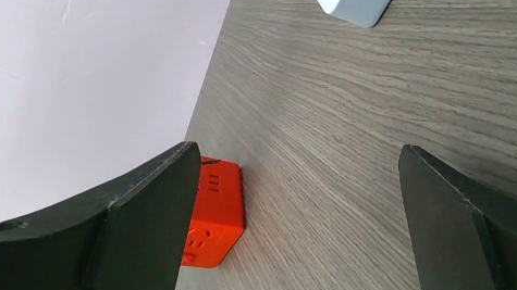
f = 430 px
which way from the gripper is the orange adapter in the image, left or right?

left

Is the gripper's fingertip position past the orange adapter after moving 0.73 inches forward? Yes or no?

no

